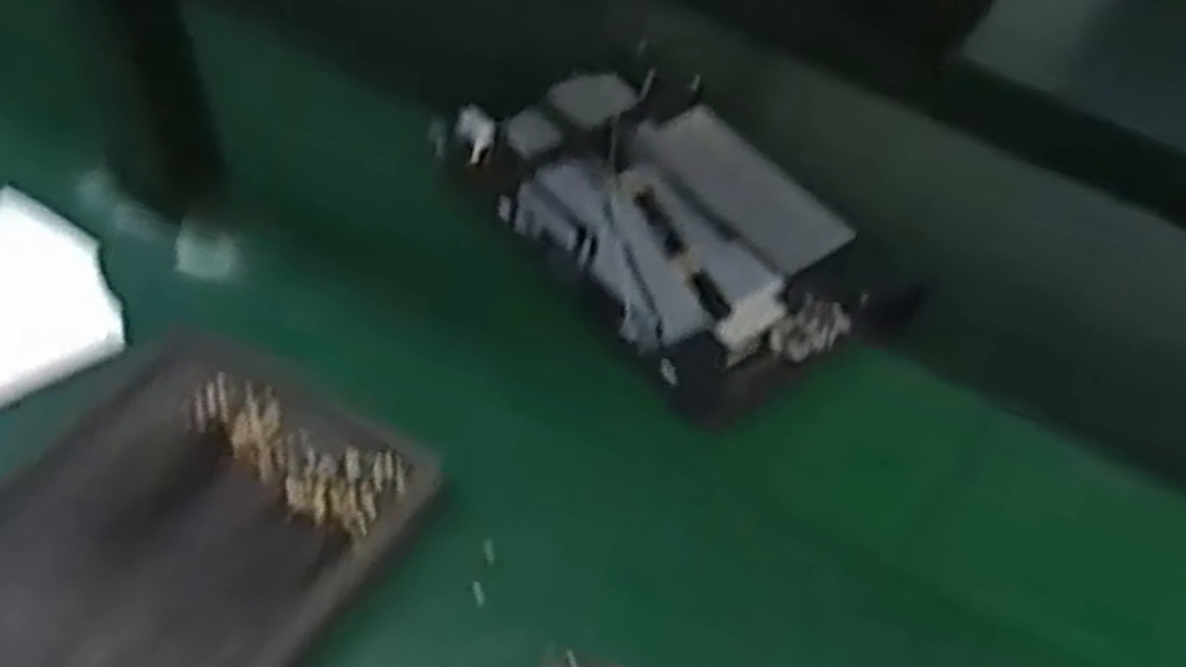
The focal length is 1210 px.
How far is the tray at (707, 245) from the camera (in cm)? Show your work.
Edge pixels: (465, 105), (762, 402)
Actual size ≈ 21.9 cm
Size in the image = √((762 - 465)² + (402 - 105)²) = 420 px
Distance = focal length · actual size / size in the image = 1210 · 21.9 / 420 = 63.1 cm
